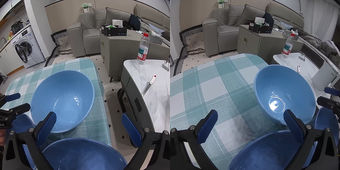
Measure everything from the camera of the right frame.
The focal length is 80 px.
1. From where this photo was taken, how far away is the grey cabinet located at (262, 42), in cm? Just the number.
54.0
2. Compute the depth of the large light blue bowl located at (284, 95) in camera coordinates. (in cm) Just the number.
23.6
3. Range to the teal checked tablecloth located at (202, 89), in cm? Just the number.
21.6
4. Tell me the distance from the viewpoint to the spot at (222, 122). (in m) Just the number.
0.175
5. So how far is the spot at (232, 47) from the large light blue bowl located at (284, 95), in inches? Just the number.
43.1
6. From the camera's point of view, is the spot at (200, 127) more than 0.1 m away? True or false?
false
